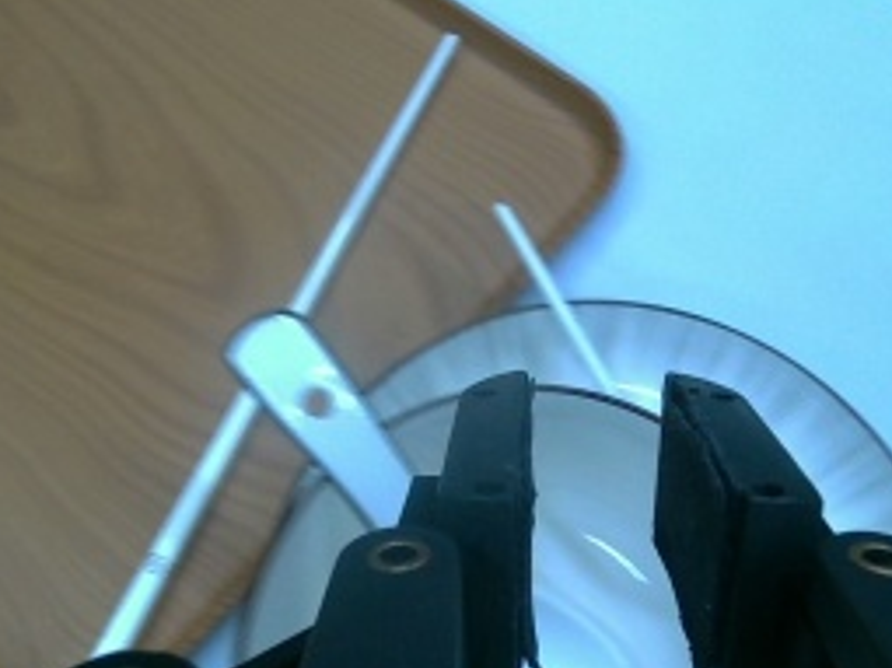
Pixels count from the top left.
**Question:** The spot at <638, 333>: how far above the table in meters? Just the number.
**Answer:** 0.024

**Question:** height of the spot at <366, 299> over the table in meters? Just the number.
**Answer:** 0.000

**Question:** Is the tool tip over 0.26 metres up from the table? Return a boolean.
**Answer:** false

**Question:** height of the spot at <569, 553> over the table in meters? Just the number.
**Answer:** 0.025

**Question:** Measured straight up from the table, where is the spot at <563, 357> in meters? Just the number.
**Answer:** 0.018

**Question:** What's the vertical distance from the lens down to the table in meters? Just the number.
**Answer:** 0.225

